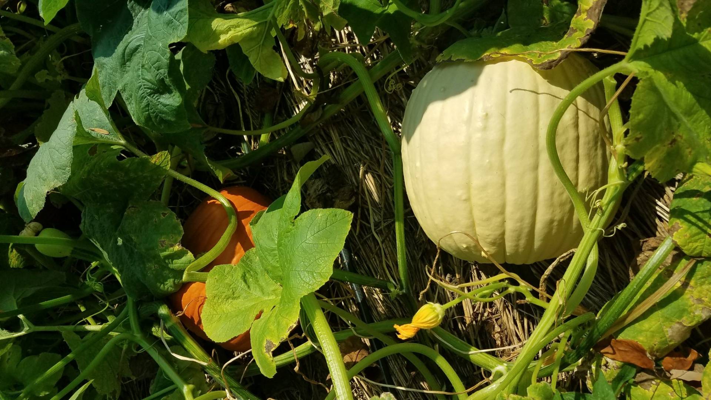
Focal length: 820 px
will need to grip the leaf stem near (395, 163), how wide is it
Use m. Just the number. 0.013
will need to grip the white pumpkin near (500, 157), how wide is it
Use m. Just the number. 0.256
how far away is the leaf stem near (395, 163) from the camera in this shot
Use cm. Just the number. 114.3
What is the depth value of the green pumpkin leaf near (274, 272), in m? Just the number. 1.021
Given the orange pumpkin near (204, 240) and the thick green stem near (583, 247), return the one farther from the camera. orange pumpkin
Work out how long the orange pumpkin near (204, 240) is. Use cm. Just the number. 23.6
